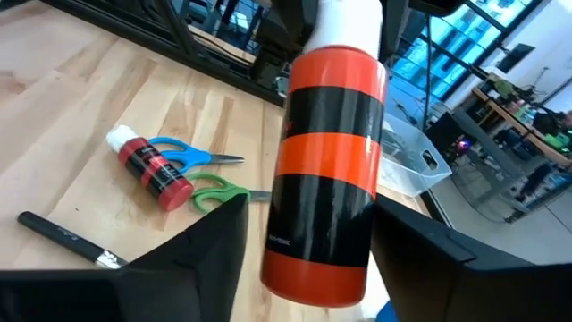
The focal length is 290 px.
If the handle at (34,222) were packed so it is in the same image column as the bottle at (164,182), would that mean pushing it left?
no
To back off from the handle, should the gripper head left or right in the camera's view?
right
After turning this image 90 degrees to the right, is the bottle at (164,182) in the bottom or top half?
top
